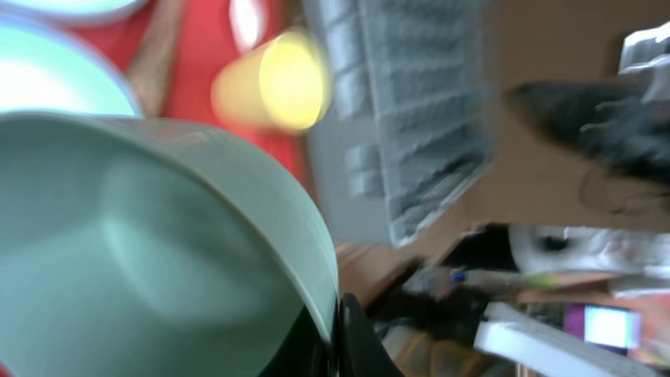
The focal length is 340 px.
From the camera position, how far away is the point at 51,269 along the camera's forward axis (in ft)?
0.372

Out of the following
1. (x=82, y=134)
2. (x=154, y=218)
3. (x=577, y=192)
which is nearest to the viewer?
(x=82, y=134)

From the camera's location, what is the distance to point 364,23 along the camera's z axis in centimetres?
34.9

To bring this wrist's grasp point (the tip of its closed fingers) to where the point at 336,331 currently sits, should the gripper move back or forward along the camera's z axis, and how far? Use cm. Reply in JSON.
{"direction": "back", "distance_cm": 2.1}

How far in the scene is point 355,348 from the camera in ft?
0.206

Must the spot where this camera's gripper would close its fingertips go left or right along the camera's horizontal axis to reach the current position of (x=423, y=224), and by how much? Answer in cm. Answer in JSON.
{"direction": "right", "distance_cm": 12.0}

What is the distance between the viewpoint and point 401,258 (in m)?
0.614

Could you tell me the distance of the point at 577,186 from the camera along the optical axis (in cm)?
81.6

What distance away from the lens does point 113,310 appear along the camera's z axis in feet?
0.417

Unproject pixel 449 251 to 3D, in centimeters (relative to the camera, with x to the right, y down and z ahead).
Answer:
(27.2, 14.8, 80.9)

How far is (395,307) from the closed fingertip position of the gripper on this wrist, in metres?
0.491

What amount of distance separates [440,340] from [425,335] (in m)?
0.024

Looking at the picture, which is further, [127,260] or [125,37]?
[125,37]

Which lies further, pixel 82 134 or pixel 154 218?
pixel 154 218

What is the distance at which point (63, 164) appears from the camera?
10.3 centimetres

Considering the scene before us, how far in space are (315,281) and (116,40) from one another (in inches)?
10.42

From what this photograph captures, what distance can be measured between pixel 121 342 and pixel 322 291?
9.8cm

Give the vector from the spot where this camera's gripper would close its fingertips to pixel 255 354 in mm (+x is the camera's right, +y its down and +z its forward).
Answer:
(-30, 31, 37)

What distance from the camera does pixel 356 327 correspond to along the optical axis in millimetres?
71

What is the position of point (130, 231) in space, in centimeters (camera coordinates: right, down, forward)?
(-7.7, 1.6, 12.7)

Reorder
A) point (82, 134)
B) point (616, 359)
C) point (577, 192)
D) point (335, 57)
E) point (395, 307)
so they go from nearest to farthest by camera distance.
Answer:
1. point (82, 134)
2. point (335, 57)
3. point (616, 359)
4. point (395, 307)
5. point (577, 192)

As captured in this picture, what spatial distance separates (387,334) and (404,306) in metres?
0.053

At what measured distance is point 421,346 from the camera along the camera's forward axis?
21.40 inches

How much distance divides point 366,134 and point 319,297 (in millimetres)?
327

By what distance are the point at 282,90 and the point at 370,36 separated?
0.143m

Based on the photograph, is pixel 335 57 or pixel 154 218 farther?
pixel 335 57

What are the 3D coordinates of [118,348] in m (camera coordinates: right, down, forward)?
(-0.081, 0.059, 0.125)
